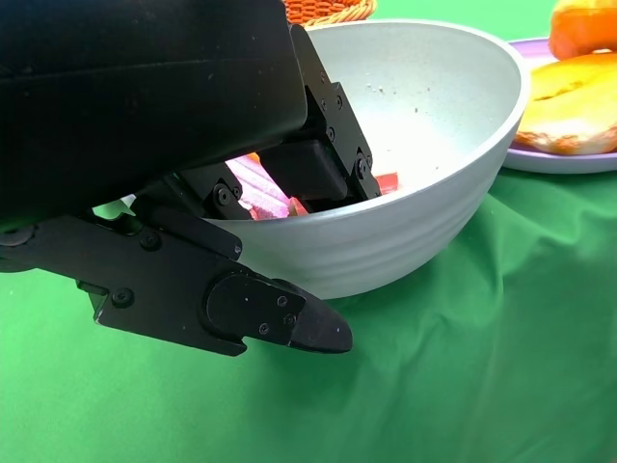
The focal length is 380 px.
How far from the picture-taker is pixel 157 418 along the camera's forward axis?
0.181m

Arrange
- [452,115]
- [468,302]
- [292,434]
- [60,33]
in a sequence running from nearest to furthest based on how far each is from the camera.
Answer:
[60,33] → [292,434] → [468,302] → [452,115]

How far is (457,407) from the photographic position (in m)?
0.163

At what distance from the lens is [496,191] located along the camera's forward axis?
0.825ft

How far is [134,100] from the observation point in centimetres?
6.8

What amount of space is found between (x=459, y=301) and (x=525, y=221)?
0.074 m

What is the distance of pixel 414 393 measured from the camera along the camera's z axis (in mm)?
171

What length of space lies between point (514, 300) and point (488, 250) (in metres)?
0.035

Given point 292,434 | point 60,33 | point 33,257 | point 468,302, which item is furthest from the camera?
point 468,302

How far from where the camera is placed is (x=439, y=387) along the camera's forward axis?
0.170 metres

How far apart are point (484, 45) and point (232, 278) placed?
19.6 cm

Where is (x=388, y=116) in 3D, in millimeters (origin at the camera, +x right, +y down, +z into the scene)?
(53, -85, 275)

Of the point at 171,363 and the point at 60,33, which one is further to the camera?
the point at 171,363

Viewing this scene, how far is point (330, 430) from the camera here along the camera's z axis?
0.165 meters

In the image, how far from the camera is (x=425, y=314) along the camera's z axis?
0.197 meters

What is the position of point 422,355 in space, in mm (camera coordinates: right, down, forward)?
(52, 59, 182)

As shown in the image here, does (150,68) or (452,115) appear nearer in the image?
(150,68)

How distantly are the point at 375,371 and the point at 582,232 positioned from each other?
146mm

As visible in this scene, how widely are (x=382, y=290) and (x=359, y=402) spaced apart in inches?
2.47

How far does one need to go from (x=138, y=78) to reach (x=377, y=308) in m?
0.166

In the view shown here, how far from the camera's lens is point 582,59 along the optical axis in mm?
271

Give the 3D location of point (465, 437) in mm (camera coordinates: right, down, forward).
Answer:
(62, 85, 155)

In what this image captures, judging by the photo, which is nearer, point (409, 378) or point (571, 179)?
point (409, 378)
